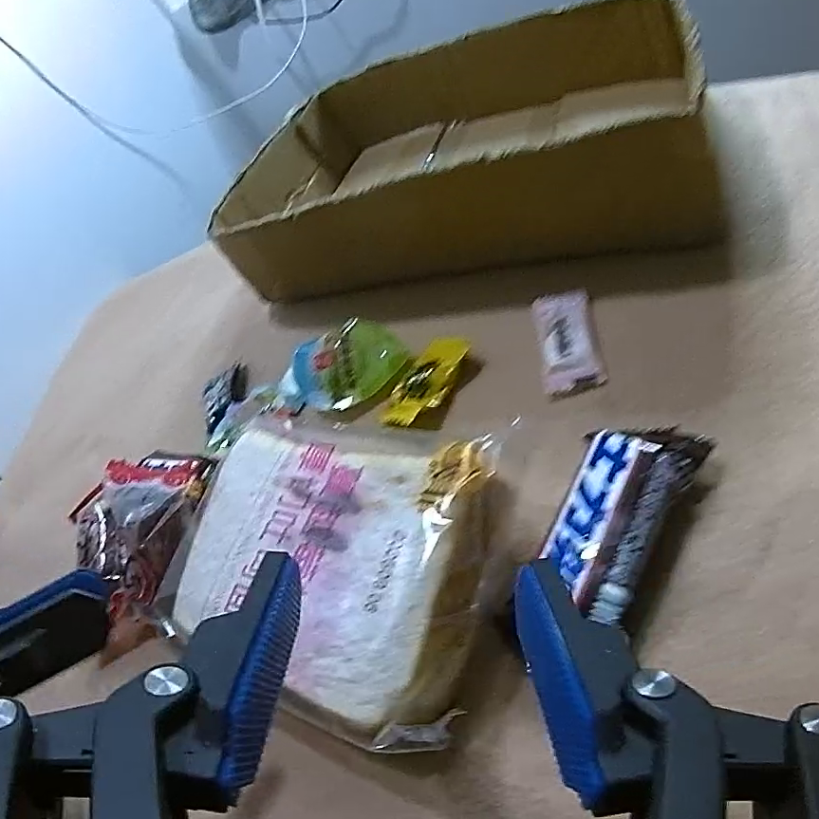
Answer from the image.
- In a mirrored copy of this image, which would be further left, the green pouch or the pink bar seen at [566, 345]?
- The pink bar
- If the pink bar seen at [566, 345] stays put and the yellow packet seen at [428, 383] is nudged so they touch, which way is the yellow packet seen at [428, 383] nudged, right or left, as the camera sees it?
- Right
- If something is placed just right of the green pouch in the picture, is it on the side of the green pouch that faces the chocolate bar seen at [627, 516]?
- Yes
- If this photo were flipped left to right, would the chocolate bar seen at [627, 516] appear to the right or left of the yellow packet seen at [428, 383]?
- Left
- If this photo were mirrored left to right, would the small dark packet seen at [224, 393] end up on the right half?
- Yes
